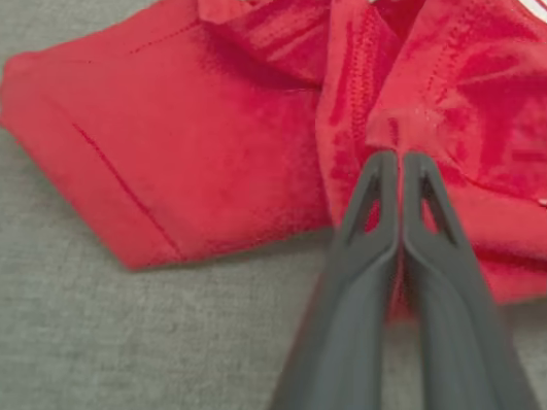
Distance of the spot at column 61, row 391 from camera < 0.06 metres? no
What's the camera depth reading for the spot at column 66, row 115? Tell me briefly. Estimated at 0.169 metres.
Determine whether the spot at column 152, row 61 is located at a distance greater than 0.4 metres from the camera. no
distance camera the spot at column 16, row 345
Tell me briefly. It's 0.150 metres away.
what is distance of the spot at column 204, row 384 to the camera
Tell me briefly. It's roughly 0.147 metres from the lens.
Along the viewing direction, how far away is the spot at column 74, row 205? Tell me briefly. About 0.160 metres from the camera.
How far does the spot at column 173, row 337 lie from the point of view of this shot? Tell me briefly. 0.153 metres.
